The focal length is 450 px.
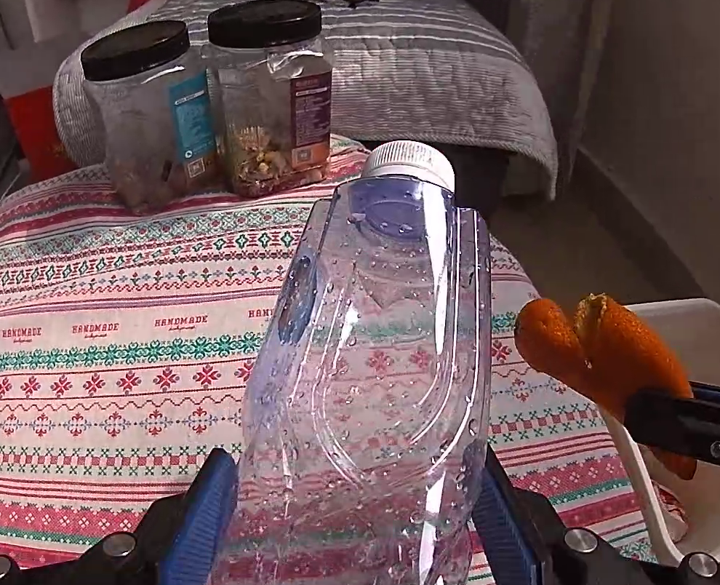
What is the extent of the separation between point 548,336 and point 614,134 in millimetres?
836

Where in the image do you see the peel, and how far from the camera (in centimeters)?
[599, 358], 13.5 centimeters

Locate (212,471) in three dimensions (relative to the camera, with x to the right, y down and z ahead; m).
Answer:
(-0.035, 0.041, 0.095)

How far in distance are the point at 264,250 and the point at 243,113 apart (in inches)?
4.64

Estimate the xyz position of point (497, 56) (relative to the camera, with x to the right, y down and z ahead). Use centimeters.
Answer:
(15.3, -27.0, 43.9)

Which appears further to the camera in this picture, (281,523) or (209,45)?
(209,45)

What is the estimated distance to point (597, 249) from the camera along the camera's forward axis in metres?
0.791

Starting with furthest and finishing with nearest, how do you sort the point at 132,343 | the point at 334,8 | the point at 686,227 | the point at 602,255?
the point at 602,255, the point at 686,227, the point at 334,8, the point at 132,343

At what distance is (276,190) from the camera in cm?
40.3

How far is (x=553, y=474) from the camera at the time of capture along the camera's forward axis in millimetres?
247

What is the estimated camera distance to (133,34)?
297 mm

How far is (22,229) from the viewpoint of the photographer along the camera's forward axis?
356mm

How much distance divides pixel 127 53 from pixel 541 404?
39.3 cm

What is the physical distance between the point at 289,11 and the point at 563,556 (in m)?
0.381

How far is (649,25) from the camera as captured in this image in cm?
58.2

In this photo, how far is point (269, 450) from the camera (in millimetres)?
91

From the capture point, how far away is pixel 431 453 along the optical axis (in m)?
0.091

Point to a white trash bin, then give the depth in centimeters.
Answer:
[716, 358], 36.2 centimeters

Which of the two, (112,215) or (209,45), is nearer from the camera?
(209,45)
